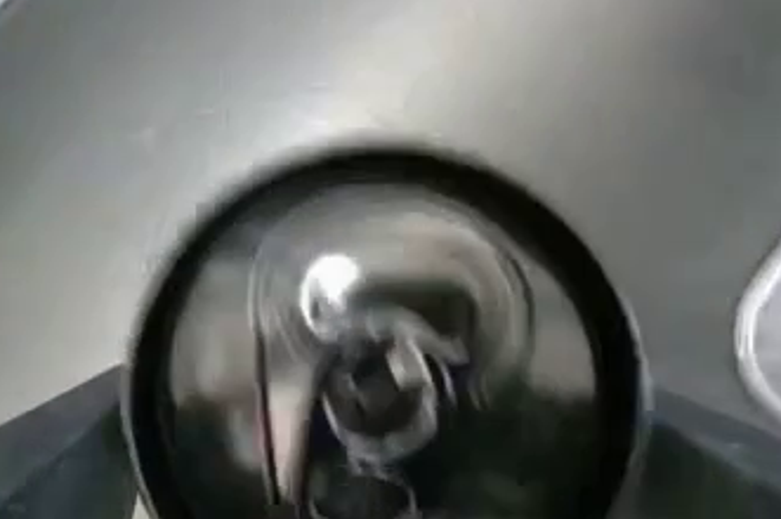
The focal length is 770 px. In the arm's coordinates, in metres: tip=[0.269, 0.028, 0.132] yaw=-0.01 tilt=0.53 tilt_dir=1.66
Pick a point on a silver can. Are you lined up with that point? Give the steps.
Silver can: pixel (381, 411)
Going straight down, the gripper lands at: (368, 409)
Offset right in the picture ≈ 0.000 m
Offset up in the picture ≈ 0.000 m
Picture right, in the arm's axes = (cos(yaw), sin(yaw)) = (cos(-0.01), sin(-0.01)) = (1.000, -0.010)
Picture up, in the arm's axes = (-sin(yaw), cos(yaw)) = (0.010, 1.000)
Move = offset right × picture right + offset up × picture up = 0.000 × (1.000, -0.010) + 0.000 × (0.010, 1.000) = (0.000, 0.000) m
Goal = tip + move = (0.269, 0.028) + (0.000, 0.000) = (0.269, 0.028) m
Length of the move = √(0.000² + 0.000²) = 0.000 m
Lined up (within 0.02 m)? 0.000 < 0.02, so yes
